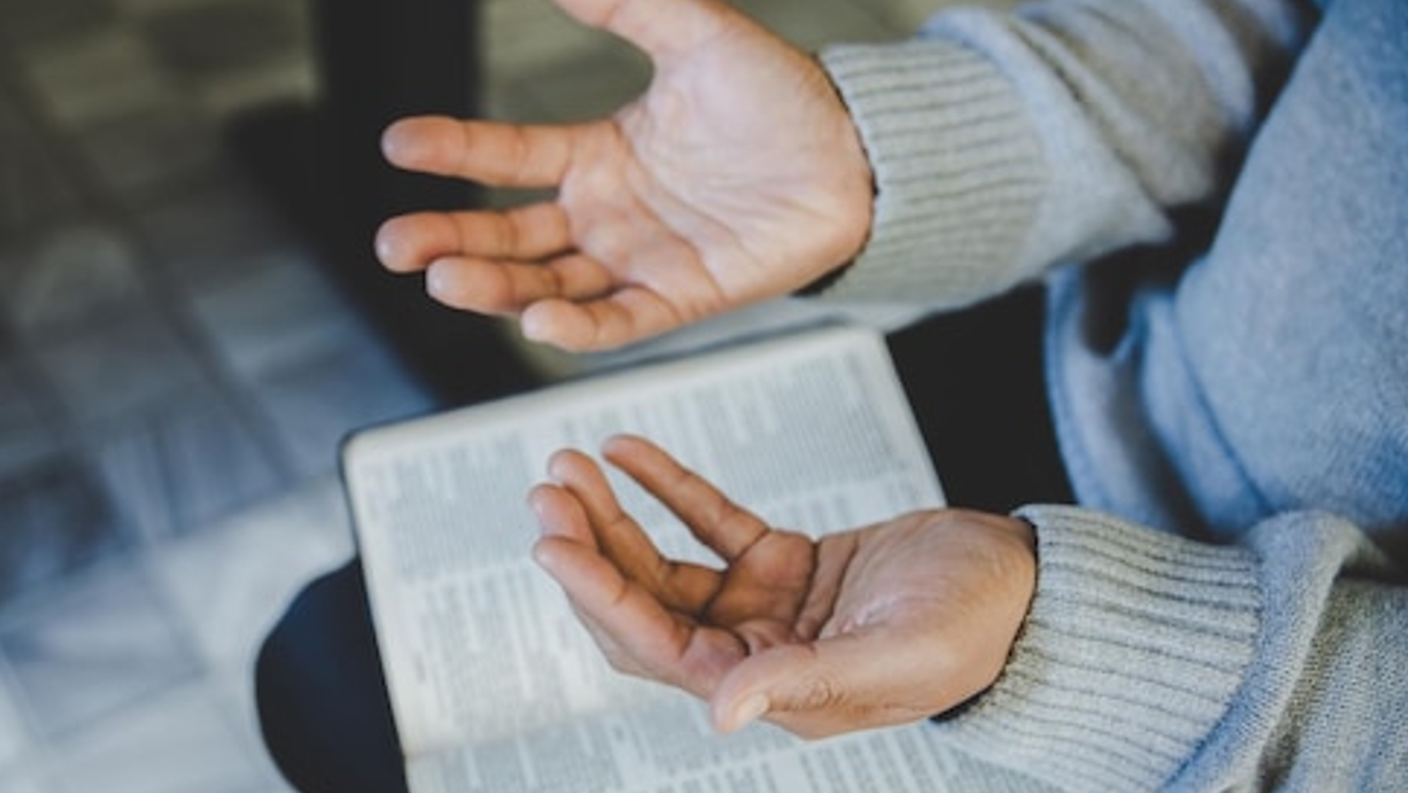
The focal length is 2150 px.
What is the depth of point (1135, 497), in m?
0.55
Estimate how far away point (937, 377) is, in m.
0.61
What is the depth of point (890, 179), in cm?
55.2
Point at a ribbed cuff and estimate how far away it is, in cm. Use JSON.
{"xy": [1117, 657], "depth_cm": 48.2}
